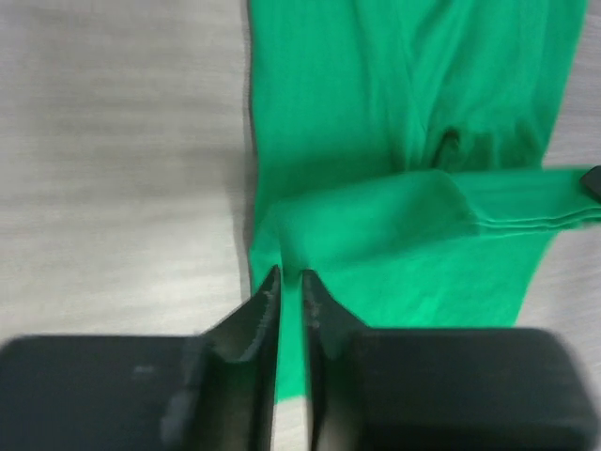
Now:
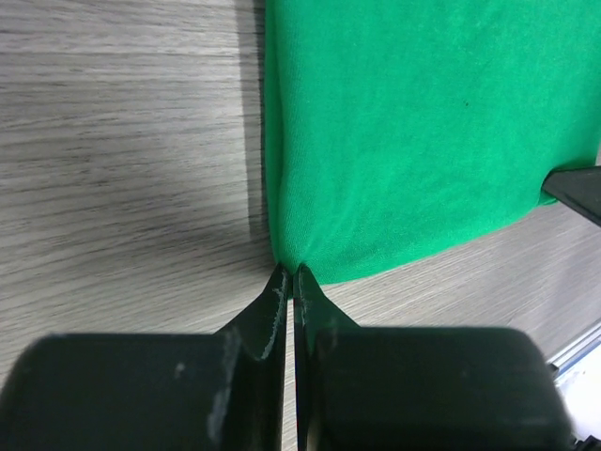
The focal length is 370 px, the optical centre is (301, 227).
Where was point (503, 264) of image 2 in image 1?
hidden
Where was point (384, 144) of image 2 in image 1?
hidden
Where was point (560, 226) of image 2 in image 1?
hidden
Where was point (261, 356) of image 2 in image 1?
on the gripper
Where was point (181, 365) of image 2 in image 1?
on the gripper
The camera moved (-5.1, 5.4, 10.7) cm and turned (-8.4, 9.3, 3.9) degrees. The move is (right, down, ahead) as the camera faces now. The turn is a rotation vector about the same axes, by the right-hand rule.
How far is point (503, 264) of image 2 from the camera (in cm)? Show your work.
In image 1: hidden, so can't triangulate
Estimated depth ≈ 26.9 cm
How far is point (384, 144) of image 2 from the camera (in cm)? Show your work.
In image 1: hidden, so can't triangulate
Estimated depth ≈ 14.4 cm
